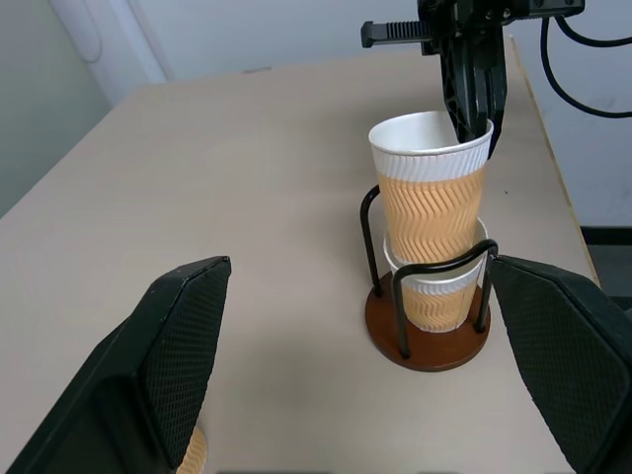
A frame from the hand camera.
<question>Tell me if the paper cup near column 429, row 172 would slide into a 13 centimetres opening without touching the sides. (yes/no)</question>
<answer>Yes</answer>
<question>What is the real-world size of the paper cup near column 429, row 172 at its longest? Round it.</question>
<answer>~10 centimetres</answer>
